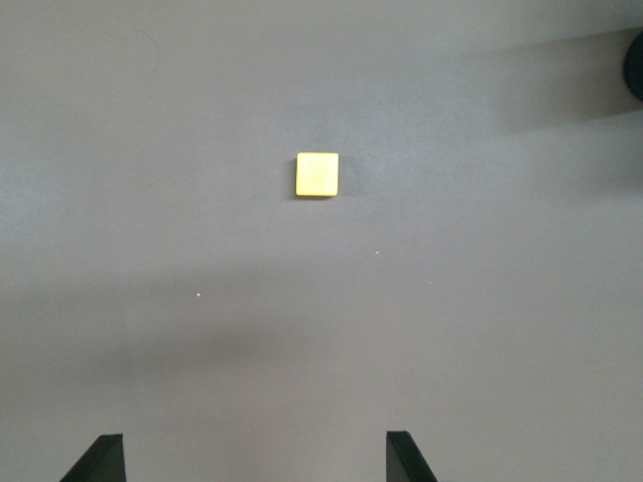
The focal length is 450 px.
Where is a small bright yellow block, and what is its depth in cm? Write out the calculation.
Position in the image: (317, 179)
Edge pixels: (317, 152), (317, 195)
Span in the image = 195 - 152 = 43 px
Physical span ≈ 5.0 cm
Depth = focal length · physical span / span in the image = 450 · 5.0 / 43 = 52.3 cm
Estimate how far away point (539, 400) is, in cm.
61.6
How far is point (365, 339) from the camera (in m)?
0.610
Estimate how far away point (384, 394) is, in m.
0.622
